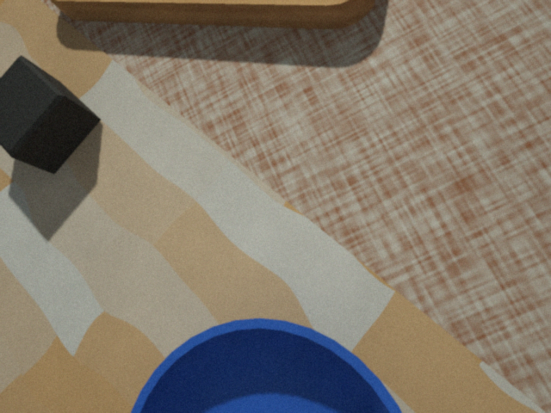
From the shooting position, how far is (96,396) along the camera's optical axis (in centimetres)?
15.5

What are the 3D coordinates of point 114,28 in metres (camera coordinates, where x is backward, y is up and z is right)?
(-0.195, 0.085, -0.078)

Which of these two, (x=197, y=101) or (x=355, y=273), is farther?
(x=197, y=101)

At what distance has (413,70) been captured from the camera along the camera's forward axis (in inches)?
6.03

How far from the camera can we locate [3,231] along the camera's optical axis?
7.24 inches

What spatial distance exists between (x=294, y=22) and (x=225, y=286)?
0.11m

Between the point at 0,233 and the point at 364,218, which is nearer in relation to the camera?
the point at 364,218

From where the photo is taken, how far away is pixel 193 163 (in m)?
0.17

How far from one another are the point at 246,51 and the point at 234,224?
7.6 centimetres

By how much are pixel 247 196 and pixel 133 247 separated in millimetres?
52

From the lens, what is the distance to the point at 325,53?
0.538 feet

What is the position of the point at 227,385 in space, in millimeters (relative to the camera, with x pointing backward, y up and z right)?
(-139, -61, -16)

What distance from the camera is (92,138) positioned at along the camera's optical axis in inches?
7.20

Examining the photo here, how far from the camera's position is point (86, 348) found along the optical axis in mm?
161

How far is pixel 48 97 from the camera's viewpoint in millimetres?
161

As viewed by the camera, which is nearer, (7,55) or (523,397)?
(523,397)

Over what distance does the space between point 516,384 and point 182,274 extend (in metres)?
0.12

